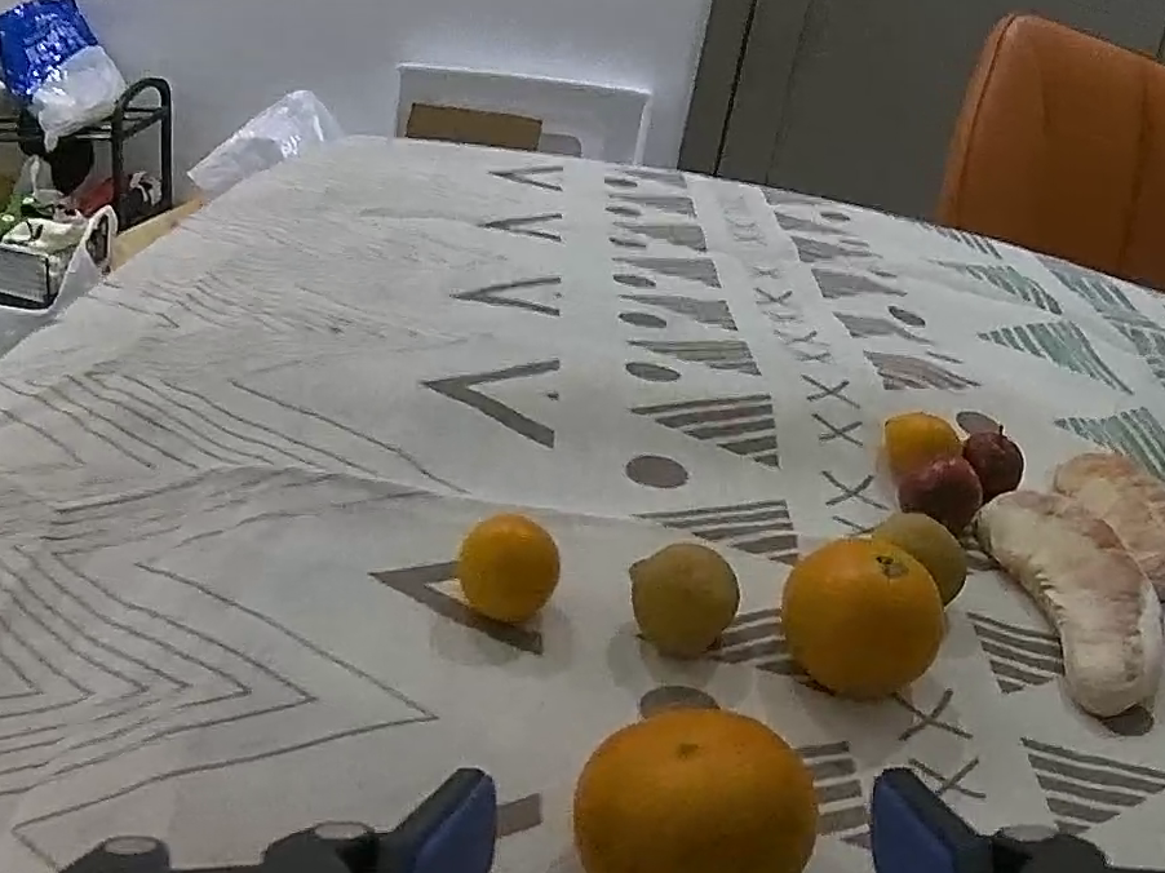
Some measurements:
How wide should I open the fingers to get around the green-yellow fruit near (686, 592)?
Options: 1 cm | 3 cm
3 cm

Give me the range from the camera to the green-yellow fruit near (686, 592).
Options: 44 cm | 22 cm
22 cm

